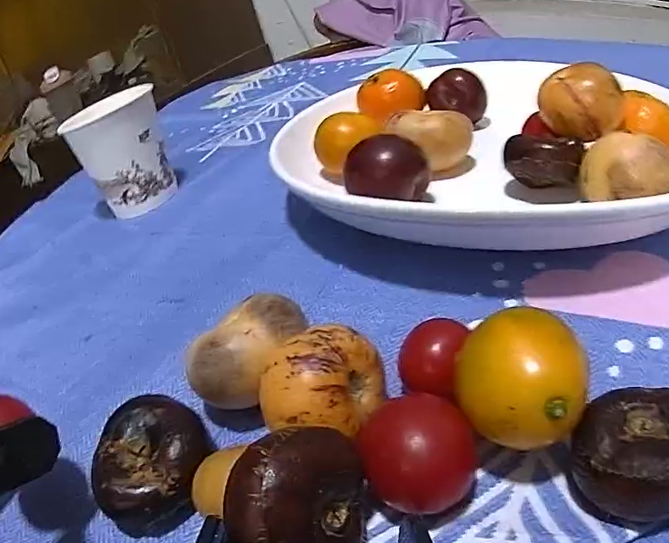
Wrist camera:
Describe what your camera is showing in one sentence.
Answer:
A table with a blue patterned cloth holds a scattering of red, orange, tan and dark brown produce in front of a white dish with more of the same, with a printed white cup off to the left.
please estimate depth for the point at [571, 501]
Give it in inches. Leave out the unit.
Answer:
4.8
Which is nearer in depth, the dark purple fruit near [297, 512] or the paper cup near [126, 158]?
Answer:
dark purple fruit
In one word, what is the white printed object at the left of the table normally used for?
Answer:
Drinking
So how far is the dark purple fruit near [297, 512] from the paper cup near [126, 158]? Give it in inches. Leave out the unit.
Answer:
11.8
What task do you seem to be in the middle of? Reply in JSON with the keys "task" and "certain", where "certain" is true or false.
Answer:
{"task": "moving fruit and vegetables between the table and the white dish", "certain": false}
